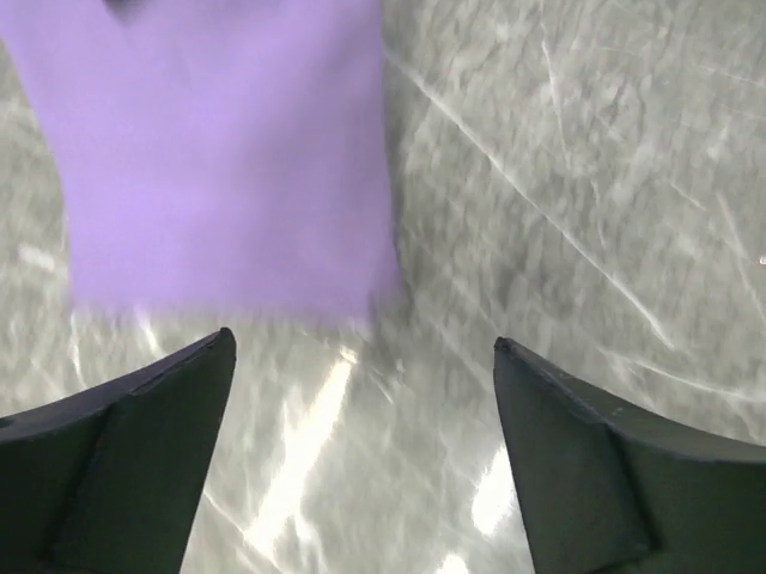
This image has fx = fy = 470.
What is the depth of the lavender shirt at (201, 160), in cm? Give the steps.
Real span ≈ 23.5 cm
Edge pixels: (56, 160), (385, 160)
Span in the image = 385 - 56 = 329 px
Depth = focal length * real span / span in the image = 470 * 23.5 / 329 = 33.6 cm
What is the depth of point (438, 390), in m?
0.304
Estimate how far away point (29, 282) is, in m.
0.332
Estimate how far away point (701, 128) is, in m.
0.312
